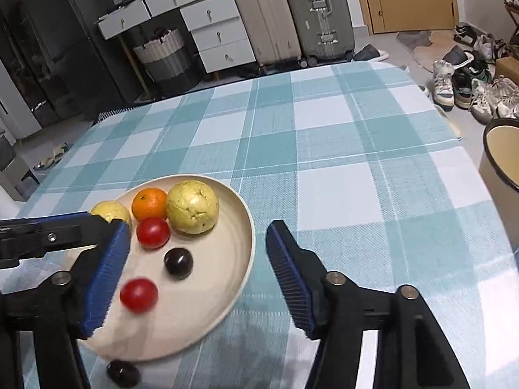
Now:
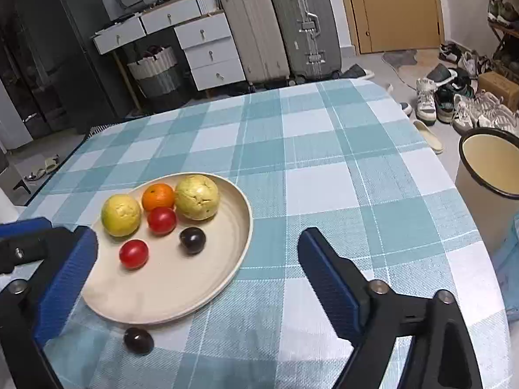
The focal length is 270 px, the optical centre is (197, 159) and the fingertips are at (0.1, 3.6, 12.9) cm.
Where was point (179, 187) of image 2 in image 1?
[170, 197]
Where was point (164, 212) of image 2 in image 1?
[155, 224]
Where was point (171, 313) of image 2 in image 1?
[160, 346]
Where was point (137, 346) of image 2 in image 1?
[122, 380]
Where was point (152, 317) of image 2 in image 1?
[139, 349]
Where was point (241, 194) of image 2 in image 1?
[242, 203]
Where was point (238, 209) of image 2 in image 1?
[240, 221]
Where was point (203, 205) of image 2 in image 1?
[197, 219]
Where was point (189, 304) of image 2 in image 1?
[180, 338]
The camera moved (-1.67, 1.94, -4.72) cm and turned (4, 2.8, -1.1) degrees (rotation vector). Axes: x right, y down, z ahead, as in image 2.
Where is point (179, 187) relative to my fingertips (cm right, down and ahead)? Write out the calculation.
Same point in image 1: (170, 197)
Lens distortion: small
Corrected for the turn = (170, 197) rotated by (-4, -2.8, 1.1) degrees = (155, 216)
Disparity in y = 216 - 187 = 29 px
Pixels from centre = 216 - 159 = 57 px
Depth = (focal length * move down - pixels from centre * move ahead) / disparity = (270 * 1.94 - 57 * (-4.72)) / 29 = (523.8 - (-269.04)) / 29 = 792.84 / 29 = 27.3 cm
Right of the camera = (x - centre x) * depth / focal length = (179 - 197) * 27.3 / 270 = -1.8 cm
Down from the camera = (y - centre y) * depth / focal length = (187 - 159) * 27.3 / 270 = 2.8 cm
From the fingertips = (right, down, depth) - fingertips = (-1.8, 2.8, 27.3) - (0.1, 3.6, 12.9) = (-1.9, -0.8, 14.4) cm
If I closed now, would that point be between the fingertips? no
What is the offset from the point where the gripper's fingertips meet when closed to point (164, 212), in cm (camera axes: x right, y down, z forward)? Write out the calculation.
Same point in image 1: (155, 224)
Lens distortion: small
Corrected for the turn = (155, 224) rotated by (-4, -2.8, 1.1) degrees = (139, 244)
Disparity in y = 244 - 212 = 32 px
Pixels from centre = 244 - 159 = 85 px
Depth = (focal length * move down - pixels from centre * move ahead) / disparity = (270 * 1.94 - 85 * (-4.72)) / 32 = (523.8 - (-401.2)) / 32 = 925 / 32 = 28.9 cm
Right of the camera = (x - centre x) * depth / focal length = (164 - 197) * 28.9 / 270 = -3.5 cm
Down from the camera = (y - centre y) * depth / focal length = (212 - 159) * 28.9 / 270 = 5.7 cm
From the fingertips = (right, down, depth) - fingertips = (-3.5, 5.7, 28.9) - (0.1, 3.6, 12.9) = (-3.6, 2.1, 16.0) cm
If I closed now, would that point be between the fingertips? no
